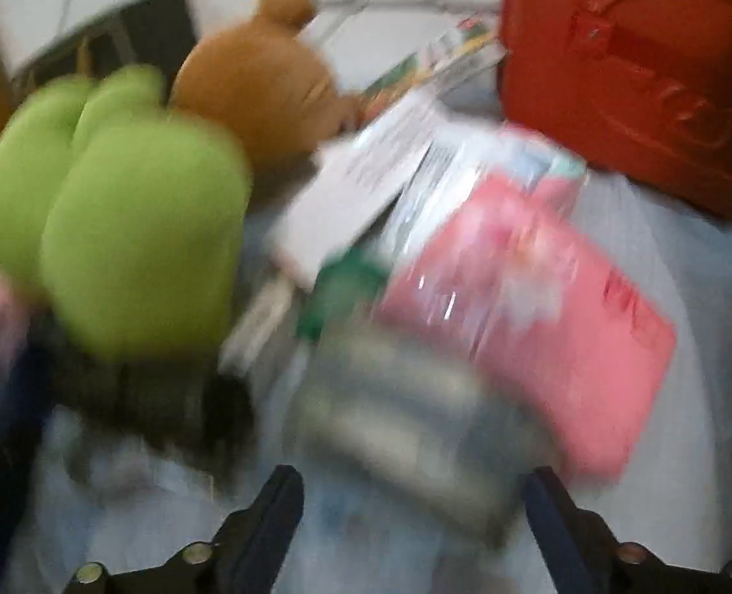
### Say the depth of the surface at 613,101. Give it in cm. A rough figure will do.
21 centimeters

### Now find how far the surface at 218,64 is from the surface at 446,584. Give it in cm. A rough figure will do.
29 centimeters

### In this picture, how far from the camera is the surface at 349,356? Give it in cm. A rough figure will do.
13 centimeters

